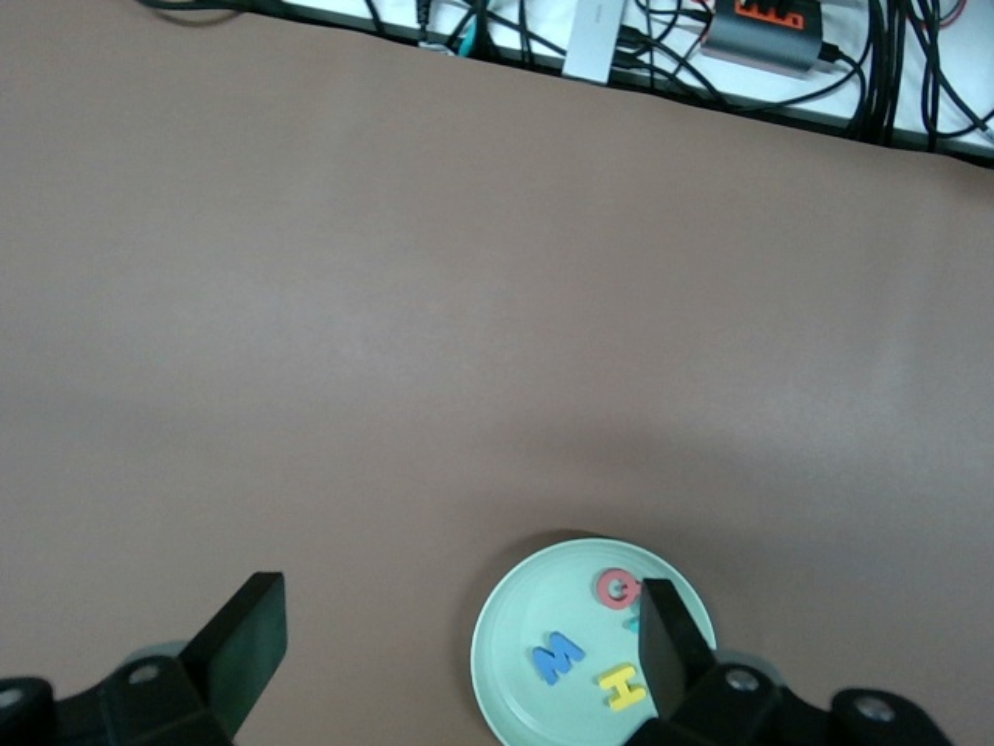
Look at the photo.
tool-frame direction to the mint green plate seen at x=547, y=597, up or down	down
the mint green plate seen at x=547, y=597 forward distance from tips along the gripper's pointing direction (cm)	33.0
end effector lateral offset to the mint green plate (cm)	4.8 to the right
